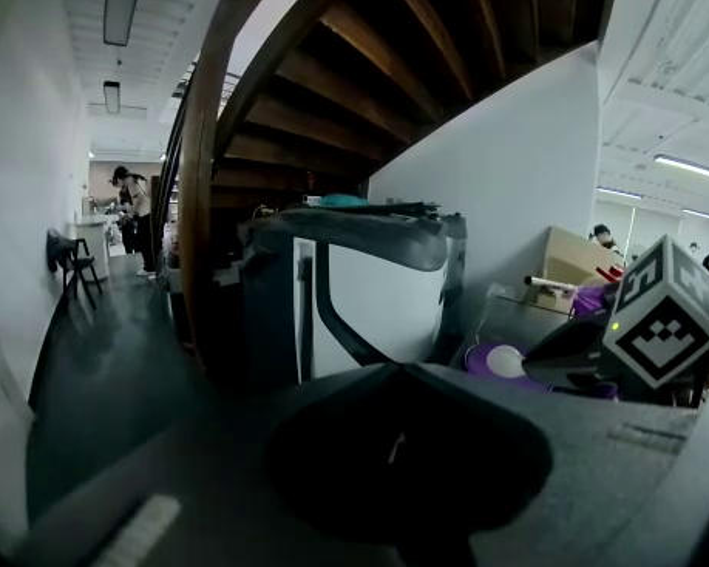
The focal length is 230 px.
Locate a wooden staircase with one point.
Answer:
(425, 22)

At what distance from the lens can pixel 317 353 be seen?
666 millimetres

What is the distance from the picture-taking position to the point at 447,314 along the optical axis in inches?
49.39

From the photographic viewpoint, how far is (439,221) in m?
0.661

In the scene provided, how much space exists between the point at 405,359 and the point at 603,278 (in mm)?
889

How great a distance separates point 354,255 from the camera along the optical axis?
557mm

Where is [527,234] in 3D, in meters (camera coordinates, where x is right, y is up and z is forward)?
(1.151, 0.306, 1.273)

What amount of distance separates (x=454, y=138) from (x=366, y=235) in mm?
1374

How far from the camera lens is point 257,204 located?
5.589ft

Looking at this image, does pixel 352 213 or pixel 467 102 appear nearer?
pixel 352 213

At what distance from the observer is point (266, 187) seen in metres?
1.536

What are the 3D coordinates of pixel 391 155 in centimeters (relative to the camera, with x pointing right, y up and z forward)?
(26.9, 100.4, 163.8)

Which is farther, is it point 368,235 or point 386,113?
point 386,113

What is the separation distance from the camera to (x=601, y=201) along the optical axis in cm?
281.4

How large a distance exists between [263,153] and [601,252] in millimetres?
2160

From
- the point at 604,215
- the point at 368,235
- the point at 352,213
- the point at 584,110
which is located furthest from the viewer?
the point at 604,215

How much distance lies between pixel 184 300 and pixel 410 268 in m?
1.444

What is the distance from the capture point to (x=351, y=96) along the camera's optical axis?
38.81 inches
